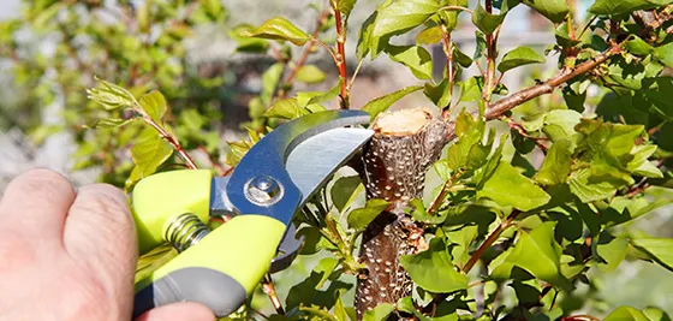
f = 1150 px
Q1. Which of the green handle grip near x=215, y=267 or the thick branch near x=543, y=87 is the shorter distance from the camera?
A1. The green handle grip.

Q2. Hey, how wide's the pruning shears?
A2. 6cm.

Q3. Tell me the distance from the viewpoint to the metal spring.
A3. 55cm.

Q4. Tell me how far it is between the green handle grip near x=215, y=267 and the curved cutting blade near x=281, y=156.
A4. 10cm.

